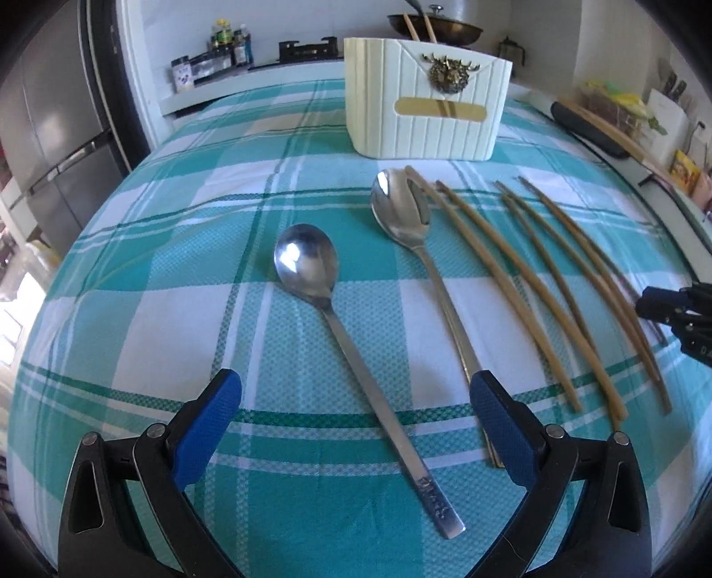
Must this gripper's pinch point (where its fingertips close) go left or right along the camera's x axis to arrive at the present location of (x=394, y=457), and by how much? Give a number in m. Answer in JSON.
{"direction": "right", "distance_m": 0.018}

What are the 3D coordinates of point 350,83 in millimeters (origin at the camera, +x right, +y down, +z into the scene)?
(-3, -220, 225)

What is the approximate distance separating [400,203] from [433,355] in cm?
10.3

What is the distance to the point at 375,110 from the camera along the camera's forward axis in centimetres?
21.0

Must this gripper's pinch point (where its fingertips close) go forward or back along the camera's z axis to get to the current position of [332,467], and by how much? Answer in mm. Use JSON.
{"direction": "back", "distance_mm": 30}

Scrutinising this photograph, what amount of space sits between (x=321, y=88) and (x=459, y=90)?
422mm

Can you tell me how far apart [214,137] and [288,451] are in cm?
42.2

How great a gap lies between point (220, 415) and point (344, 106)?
1.514 ft

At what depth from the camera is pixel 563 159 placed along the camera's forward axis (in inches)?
11.80

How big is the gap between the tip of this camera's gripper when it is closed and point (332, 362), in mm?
10

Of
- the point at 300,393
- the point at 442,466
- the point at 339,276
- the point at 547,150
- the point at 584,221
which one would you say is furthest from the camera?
the point at 547,150

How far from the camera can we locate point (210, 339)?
0.137 m

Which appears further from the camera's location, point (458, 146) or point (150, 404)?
point (458, 146)

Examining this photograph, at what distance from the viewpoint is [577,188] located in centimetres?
24.6

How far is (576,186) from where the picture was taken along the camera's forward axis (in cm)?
24.9

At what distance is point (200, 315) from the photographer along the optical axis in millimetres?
146

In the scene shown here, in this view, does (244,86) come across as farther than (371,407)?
Yes

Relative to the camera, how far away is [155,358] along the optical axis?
0.128 m

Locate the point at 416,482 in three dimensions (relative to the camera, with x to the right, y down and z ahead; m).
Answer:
(0.027, 0.080, 0.095)

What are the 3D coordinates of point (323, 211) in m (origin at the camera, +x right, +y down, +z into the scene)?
(-0.023, -0.062, 0.200)

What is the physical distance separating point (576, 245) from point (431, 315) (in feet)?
0.552

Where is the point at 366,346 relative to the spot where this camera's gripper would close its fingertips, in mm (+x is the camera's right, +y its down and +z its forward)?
(6, -9, 5)

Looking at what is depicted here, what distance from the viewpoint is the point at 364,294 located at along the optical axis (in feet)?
0.506

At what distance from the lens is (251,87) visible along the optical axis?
20.08 inches

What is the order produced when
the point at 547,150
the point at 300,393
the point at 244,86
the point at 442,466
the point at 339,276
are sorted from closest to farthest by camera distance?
the point at 442,466 < the point at 300,393 < the point at 339,276 < the point at 547,150 < the point at 244,86

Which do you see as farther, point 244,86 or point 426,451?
point 244,86

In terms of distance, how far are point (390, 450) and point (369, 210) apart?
0.528ft
